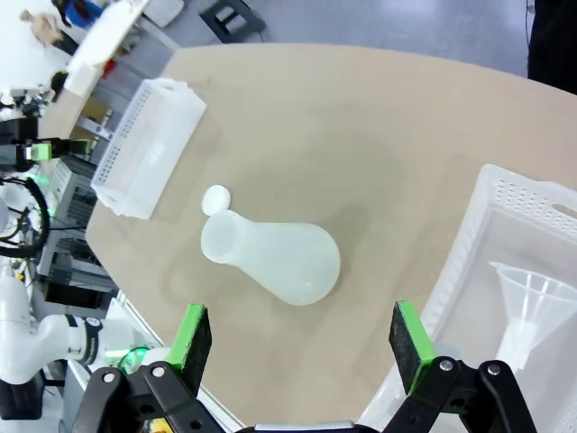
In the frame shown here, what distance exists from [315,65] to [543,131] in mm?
375

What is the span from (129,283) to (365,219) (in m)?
0.503

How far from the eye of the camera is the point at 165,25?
2.752 m

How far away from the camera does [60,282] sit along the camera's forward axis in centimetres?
156.3

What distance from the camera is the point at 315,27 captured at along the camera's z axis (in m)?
1.707

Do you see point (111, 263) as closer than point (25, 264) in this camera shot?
Yes

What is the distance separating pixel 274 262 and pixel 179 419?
24.0 centimetres

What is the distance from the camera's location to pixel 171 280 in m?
0.551

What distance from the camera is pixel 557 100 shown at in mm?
299

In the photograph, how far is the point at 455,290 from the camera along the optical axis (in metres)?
0.321

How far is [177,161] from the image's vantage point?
631mm

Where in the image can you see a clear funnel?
(528,301)

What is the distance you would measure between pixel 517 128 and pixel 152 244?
0.641 metres

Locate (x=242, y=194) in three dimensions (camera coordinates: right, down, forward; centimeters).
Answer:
(-7.6, -4.4, 51.5)

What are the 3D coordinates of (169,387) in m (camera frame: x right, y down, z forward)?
(-0.036, 0.049, 0.083)

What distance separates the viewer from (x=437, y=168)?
368mm

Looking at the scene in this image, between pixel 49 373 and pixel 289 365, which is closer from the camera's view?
pixel 289 365

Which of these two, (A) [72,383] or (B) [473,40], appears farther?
(B) [473,40]
